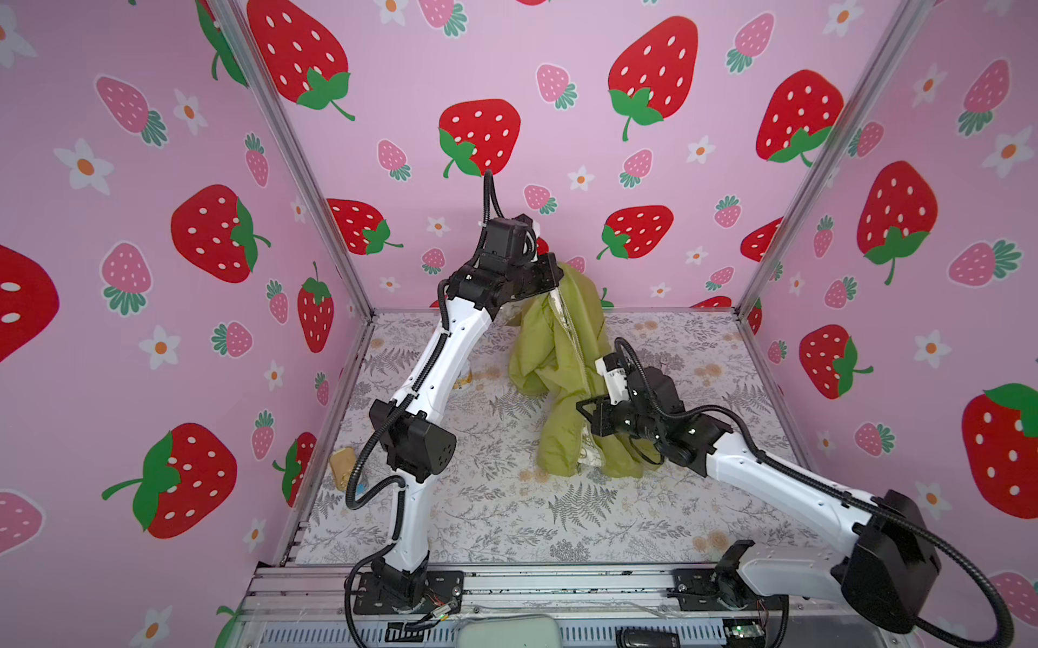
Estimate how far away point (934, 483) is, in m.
0.673
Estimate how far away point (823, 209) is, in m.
0.946
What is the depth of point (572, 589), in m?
0.771
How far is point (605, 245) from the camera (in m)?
1.099
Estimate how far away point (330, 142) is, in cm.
87.8
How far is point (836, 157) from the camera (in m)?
0.878
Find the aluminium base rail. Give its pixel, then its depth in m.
(697, 592), 0.751 m
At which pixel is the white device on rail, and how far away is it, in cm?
(491, 631), 68.5 cm
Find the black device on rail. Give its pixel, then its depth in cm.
(626, 638), 71.2 cm
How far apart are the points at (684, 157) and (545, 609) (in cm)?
101.0
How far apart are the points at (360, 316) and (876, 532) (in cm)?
127.0
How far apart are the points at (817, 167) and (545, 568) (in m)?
1.073
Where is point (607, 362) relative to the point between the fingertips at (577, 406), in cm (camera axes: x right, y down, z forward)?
4.8, -9.2, -7.5
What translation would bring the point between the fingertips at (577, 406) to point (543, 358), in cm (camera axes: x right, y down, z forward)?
-6.9, -9.6, 8.5
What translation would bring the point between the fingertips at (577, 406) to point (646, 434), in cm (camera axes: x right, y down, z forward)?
9.9, 2.6, -14.7
